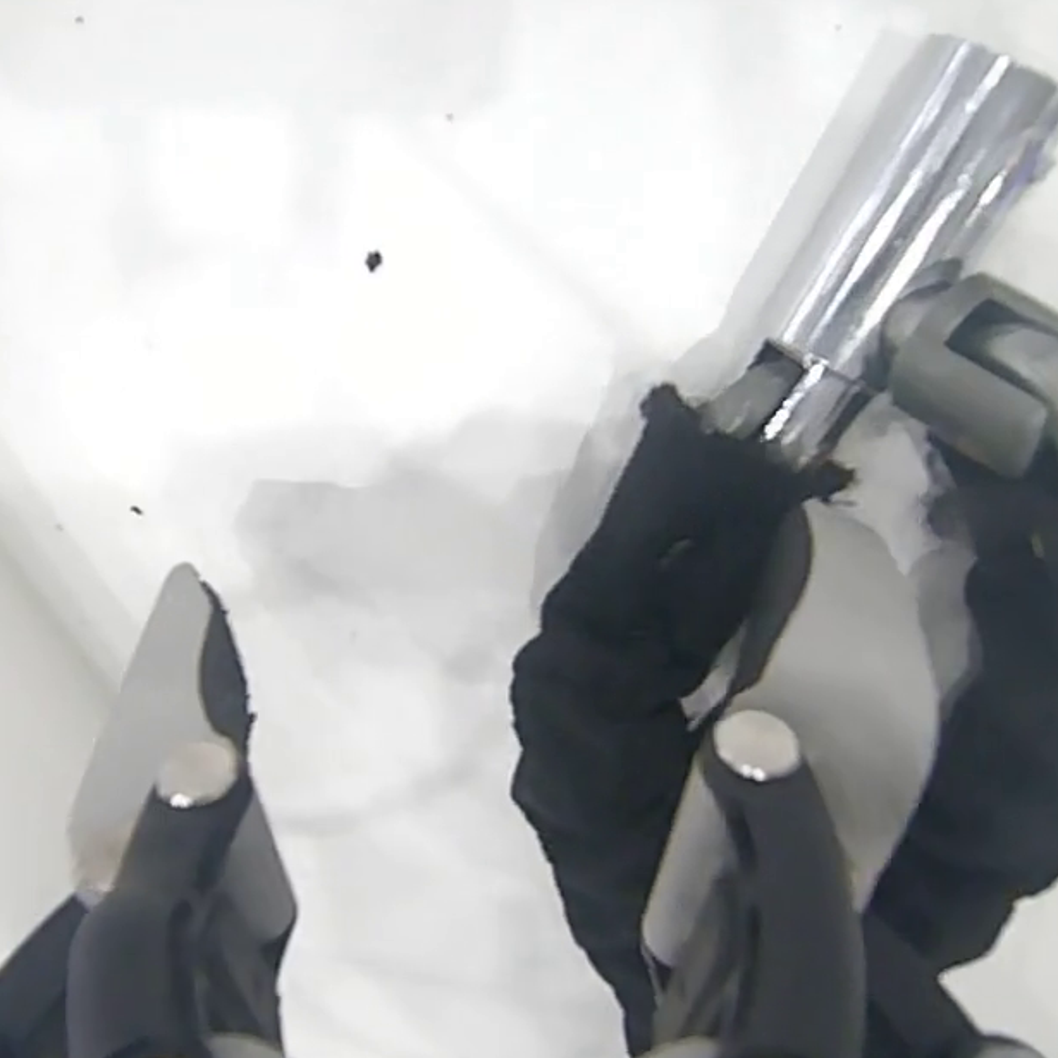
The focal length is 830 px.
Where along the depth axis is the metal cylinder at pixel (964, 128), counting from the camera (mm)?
87mm
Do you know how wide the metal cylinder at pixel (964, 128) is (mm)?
17mm
